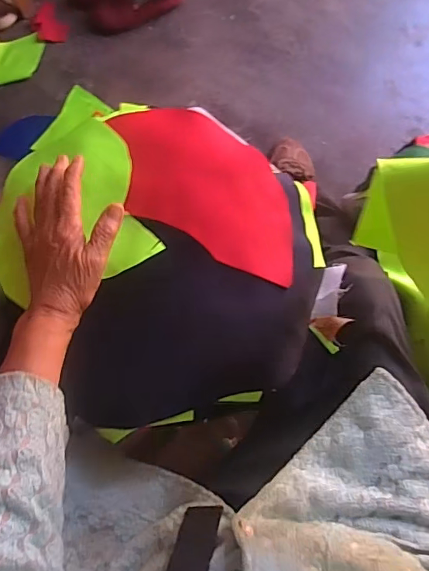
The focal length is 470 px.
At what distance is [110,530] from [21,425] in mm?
166

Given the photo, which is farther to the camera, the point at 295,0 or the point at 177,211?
the point at 295,0

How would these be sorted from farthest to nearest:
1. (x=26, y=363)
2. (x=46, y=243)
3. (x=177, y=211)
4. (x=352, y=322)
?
(x=352, y=322) → (x=177, y=211) → (x=46, y=243) → (x=26, y=363)

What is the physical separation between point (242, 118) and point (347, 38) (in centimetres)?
33.5

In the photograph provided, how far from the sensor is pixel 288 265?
18.80 inches

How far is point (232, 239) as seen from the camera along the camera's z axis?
0.463m

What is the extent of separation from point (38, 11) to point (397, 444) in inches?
44.31

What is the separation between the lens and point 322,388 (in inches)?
20.34

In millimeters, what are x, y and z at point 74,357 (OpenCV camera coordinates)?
(-145, 73, 473)

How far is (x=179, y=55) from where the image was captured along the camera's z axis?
1.012 m

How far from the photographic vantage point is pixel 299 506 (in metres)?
0.438

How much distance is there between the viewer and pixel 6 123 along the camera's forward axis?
962 mm

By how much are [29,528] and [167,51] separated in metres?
0.983

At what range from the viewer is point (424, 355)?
59.2 cm

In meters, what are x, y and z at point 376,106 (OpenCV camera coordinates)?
(0.355, -0.401, 1.046)

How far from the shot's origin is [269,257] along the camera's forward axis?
46.6 centimetres

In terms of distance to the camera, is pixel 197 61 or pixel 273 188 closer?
pixel 273 188

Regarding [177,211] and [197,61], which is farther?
[197,61]

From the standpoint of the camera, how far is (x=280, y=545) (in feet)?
1.275

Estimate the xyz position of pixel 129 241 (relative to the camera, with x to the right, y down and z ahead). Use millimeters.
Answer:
(-85, -45, 455)

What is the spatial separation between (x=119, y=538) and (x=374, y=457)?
0.250m

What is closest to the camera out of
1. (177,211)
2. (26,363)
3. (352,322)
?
(26,363)

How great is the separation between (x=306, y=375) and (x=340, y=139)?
68.1 centimetres
